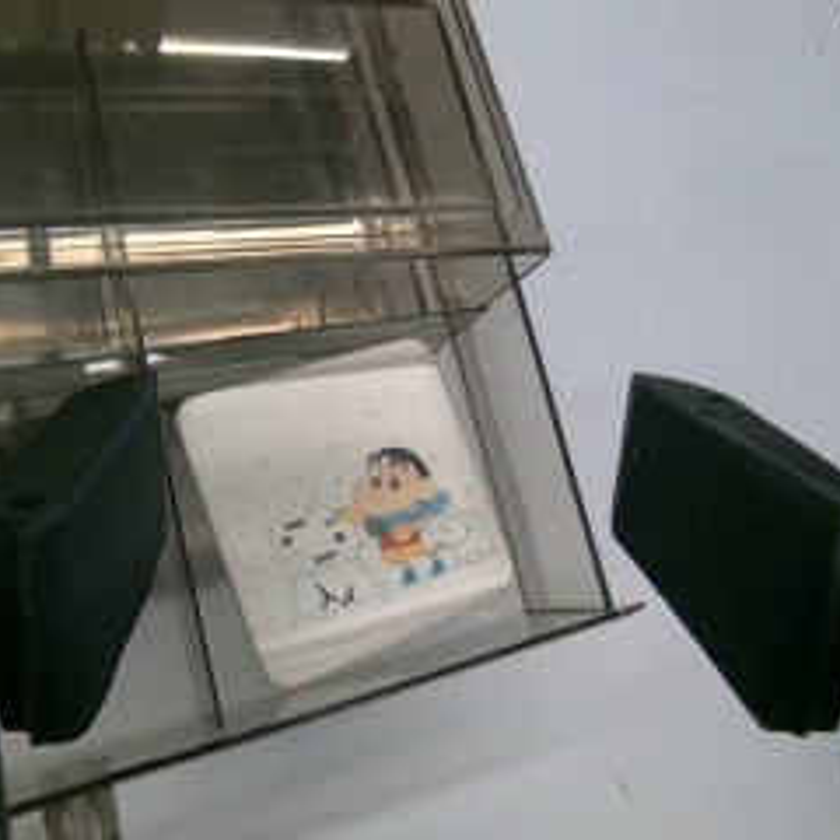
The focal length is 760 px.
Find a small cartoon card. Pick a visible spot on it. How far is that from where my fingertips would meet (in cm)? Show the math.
Where the fingertips would meet: pixel (407, 434), depth: about 11.2 cm
Small cartoon card: pixel (337, 470), depth: about 15.1 cm
Forward = object depth - fingertip depth = 15.1 - 11.2 = 3.9 cm
Right of the fingertips: about -1.0 cm
Down from the fingertips: about 0.8 cm
Straight-line distance = sqrt(forward^2 + right^2 + down^2) = sqrt(3.9^2 + (-1.0)^2 + 0.8^2) = 4.1 cm
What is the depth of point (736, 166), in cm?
33.7
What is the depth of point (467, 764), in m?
0.220
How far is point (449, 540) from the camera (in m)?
0.155
